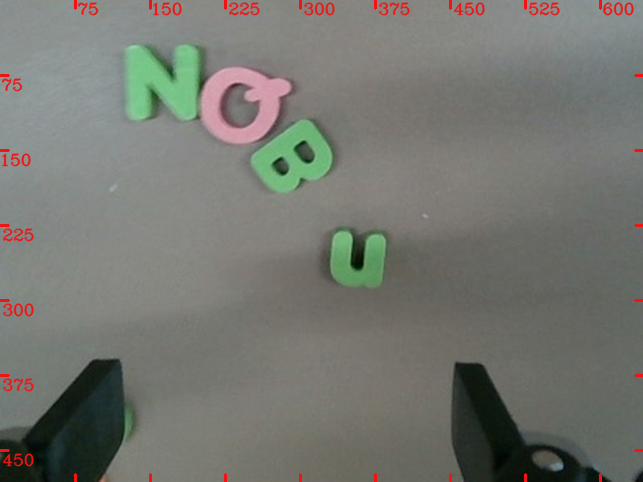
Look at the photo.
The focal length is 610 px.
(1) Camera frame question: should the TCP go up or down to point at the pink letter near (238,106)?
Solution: up
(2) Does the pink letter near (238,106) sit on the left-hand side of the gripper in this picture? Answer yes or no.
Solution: yes
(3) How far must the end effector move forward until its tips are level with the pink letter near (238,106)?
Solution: around 104 millimeters
